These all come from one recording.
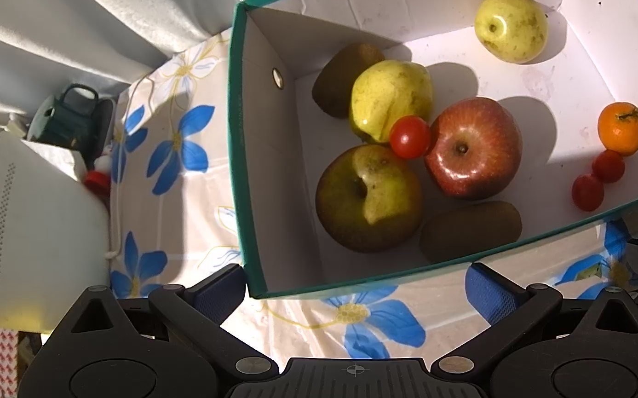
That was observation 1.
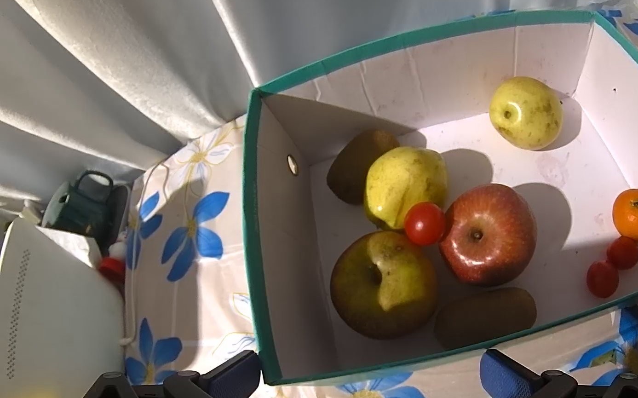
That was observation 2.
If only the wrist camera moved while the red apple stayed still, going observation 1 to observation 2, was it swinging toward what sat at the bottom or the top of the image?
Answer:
the top
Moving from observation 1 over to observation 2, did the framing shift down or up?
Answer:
up
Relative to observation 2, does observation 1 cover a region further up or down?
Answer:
down
